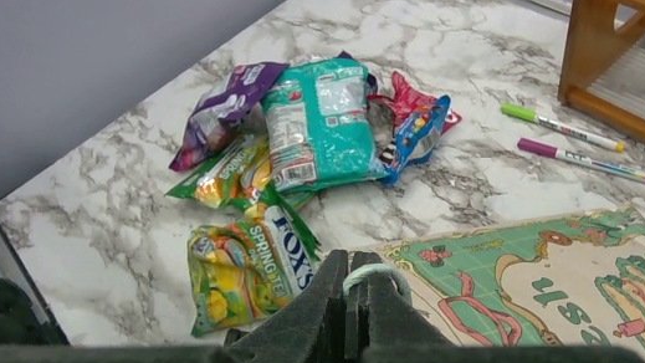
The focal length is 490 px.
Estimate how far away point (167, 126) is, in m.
0.676
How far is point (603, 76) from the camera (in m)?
0.587
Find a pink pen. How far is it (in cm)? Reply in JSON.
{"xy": [526, 144], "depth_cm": 53.8}
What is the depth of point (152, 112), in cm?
69.8
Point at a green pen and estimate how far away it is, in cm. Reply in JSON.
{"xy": [517, 111], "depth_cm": 56.9}
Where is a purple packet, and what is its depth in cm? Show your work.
Pixel: (214, 122)
Opposite edges: (178, 171), (257, 64)
Size in pixels = √((257 - 178)² + (171 - 64)²) = 133 px
Physical size ≈ 16.4 cm
Depth = focal length × physical size / size in pixels = 490 × 16.4 / 133 = 60.4 cm
